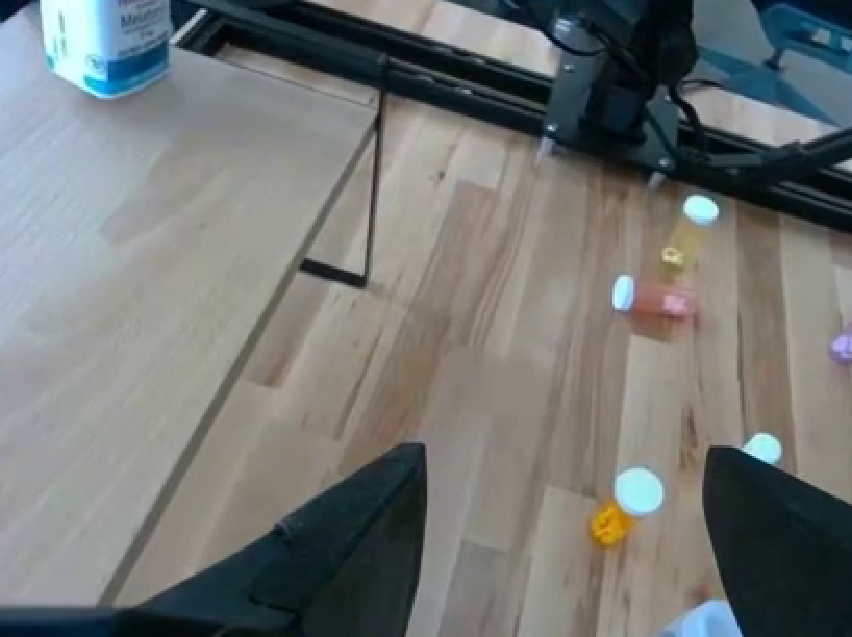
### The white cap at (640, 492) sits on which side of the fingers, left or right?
Right.

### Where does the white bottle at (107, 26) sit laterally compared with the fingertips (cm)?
Left 20.0 cm.

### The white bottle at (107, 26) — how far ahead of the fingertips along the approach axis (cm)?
24.4 cm.

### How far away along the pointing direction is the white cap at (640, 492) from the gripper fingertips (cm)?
23.0 cm.

